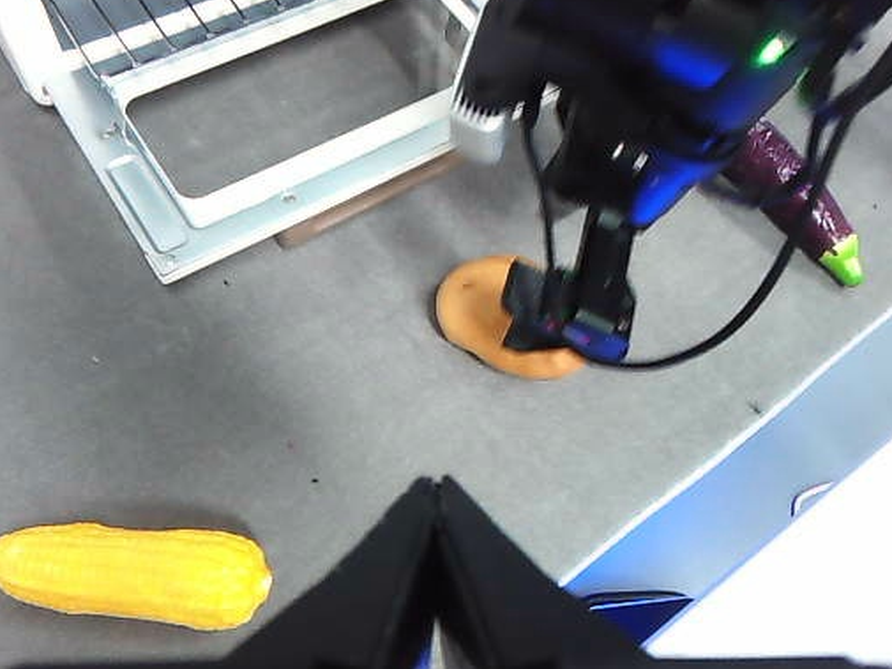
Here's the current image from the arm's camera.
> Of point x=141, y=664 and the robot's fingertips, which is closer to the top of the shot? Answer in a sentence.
The robot's fingertips are closer to the top edge than point x=141, y=664.
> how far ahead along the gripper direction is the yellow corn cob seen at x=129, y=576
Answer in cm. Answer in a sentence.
Only counting the approach direction, the yellow corn cob seen at x=129, y=576 is forward of the fingertip plane by 21.0 centimetres.
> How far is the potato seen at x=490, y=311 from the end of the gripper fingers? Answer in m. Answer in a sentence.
The straight-line distance between the gripper tips and the potato seen at x=490, y=311 is 0.347 metres.
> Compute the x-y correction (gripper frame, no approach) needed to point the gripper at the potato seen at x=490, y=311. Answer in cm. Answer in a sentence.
The sideways and vertical offset from the gripper's axis to the potato seen at x=490, y=311 is 3.2 centimetres right and 7.6 centimetres down.
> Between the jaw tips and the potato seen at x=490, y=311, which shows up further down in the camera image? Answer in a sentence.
The jaw tips are further down in the camera image.
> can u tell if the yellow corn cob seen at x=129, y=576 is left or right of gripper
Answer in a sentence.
To grasp the yellow corn cob seen at x=129, y=576, the jaws have to slide left.
